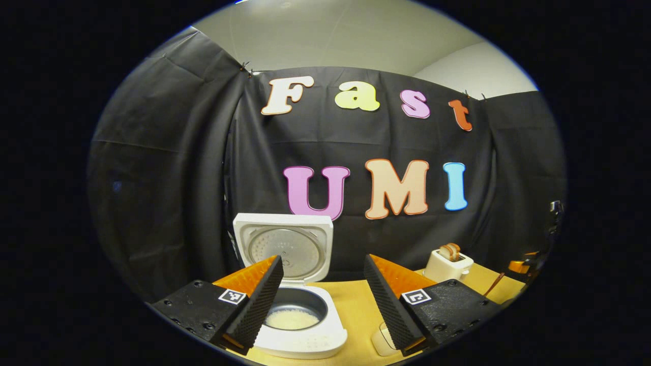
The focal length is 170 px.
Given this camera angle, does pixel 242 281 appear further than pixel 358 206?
No

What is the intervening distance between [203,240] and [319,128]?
77.9cm

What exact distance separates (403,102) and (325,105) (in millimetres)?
422

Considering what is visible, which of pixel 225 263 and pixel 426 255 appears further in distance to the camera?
pixel 426 255

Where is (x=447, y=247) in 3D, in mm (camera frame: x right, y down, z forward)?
(477, 274, 453)

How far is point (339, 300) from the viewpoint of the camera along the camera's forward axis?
0.467 metres

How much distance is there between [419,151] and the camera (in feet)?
2.228

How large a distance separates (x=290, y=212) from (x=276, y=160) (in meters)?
0.280

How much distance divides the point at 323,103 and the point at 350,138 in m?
0.267

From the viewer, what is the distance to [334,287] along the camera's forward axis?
0.567 meters

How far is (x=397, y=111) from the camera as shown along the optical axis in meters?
0.692

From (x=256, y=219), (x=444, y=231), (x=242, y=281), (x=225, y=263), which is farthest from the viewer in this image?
(x=444, y=231)

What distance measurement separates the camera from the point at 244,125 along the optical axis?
2.316 ft

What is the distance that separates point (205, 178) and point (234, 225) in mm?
396

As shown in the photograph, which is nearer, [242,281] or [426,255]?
[242,281]

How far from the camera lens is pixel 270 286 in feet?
0.332

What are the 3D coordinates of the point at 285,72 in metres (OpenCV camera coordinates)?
(-0.252, -0.819, 0.778)

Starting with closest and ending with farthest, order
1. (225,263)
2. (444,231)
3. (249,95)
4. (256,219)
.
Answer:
(256,219) → (225,263) → (444,231) → (249,95)

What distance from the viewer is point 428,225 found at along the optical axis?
68.2 centimetres

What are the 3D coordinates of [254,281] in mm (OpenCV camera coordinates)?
(-53, 82, 93)

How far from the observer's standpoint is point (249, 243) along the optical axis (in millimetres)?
340

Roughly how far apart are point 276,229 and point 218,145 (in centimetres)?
56.0

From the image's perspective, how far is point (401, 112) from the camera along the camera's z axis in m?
0.691
